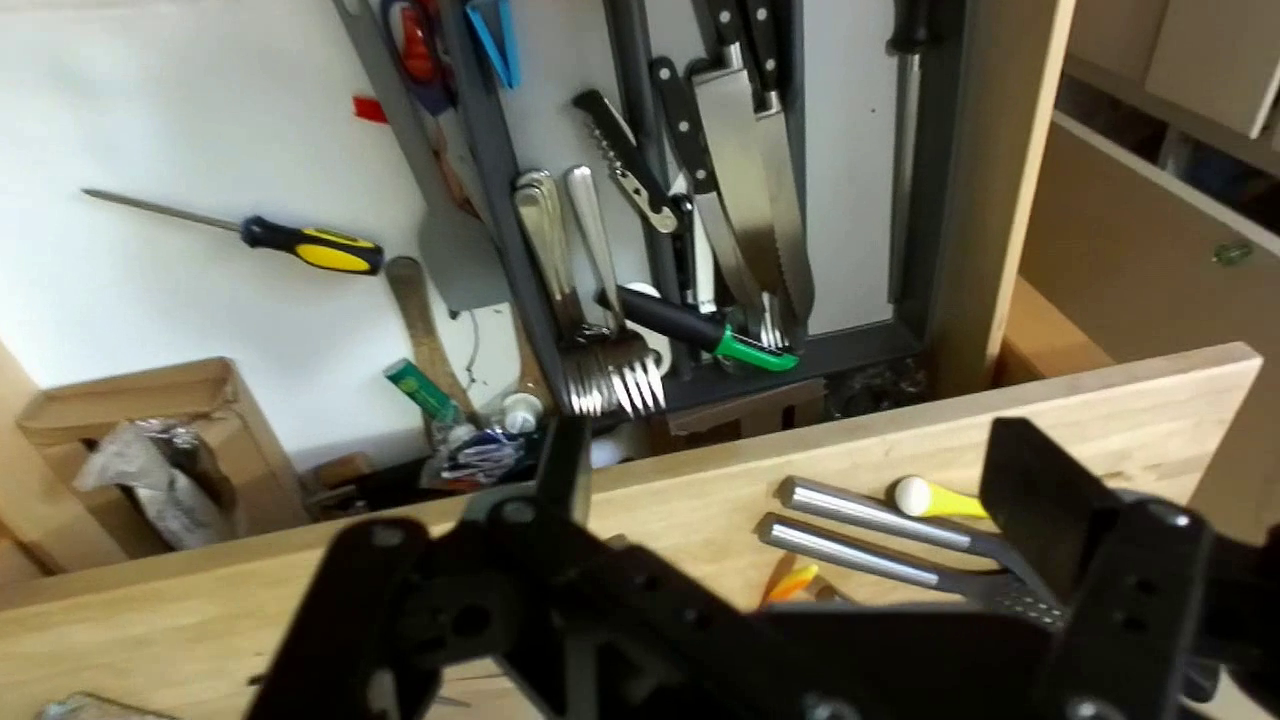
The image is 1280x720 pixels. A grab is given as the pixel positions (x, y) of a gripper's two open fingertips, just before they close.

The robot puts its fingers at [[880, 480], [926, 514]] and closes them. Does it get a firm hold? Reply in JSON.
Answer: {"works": false, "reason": "finger_hits_object"}

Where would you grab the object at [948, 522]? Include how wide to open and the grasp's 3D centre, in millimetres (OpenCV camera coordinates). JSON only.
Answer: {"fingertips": [[873, 535], [945, 460]], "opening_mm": 83, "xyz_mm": [194, 100, 540]}

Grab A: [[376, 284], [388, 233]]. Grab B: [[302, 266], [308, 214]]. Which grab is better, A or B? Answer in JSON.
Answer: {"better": "B", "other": "off_balance"}

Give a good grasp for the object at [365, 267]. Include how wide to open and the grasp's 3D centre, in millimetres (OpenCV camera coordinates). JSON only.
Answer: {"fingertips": [[314, 271], [320, 215]], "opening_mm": 48, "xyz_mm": [-248, -90, 557]}

